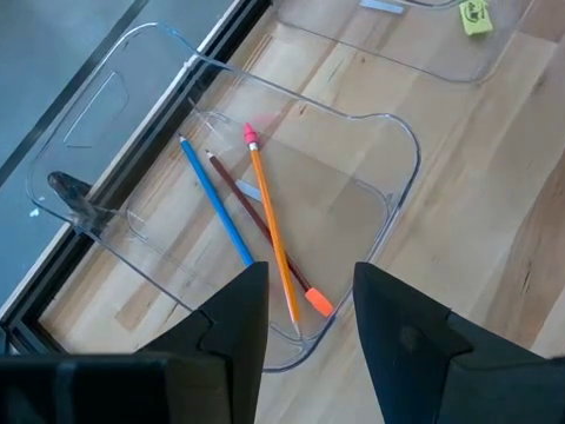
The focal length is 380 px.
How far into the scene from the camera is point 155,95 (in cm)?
42.0

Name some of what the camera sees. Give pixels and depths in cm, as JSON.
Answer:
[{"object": "pencil bin", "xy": [386, 130], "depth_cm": 34.5}]

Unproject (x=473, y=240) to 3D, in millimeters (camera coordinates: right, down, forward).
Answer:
(150, 23, 299)

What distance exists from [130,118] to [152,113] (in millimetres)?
43

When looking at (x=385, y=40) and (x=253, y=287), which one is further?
(x=385, y=40)

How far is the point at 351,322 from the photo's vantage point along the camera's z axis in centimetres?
30.2

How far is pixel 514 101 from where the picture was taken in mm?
324

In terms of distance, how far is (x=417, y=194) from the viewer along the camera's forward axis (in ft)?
1.051

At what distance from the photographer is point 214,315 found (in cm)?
7.3

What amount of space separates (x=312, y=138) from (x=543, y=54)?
213 millimetres

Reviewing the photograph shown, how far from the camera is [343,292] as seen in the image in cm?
31.1

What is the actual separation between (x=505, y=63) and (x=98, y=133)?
416 mm

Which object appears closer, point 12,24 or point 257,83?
point 257,83

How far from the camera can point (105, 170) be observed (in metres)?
0.402

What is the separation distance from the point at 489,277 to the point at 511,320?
0.034 metres

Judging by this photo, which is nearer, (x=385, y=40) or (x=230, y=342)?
(x=230, y=342)

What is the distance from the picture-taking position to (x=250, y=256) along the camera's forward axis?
33.4 cm

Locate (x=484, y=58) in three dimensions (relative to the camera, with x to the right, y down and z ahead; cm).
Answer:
(18.2, -13.9, 34.3)
